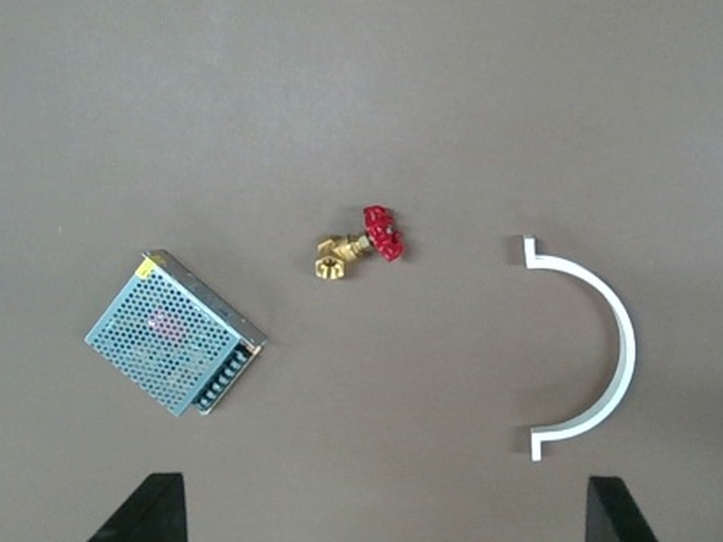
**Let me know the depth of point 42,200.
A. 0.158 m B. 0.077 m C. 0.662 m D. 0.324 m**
C

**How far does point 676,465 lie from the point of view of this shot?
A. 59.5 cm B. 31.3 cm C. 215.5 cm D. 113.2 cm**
A

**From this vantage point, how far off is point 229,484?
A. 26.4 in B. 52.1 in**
A

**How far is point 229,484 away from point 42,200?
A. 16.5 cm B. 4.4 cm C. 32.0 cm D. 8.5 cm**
C

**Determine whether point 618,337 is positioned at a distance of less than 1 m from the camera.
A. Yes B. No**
A

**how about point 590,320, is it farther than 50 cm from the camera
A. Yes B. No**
A

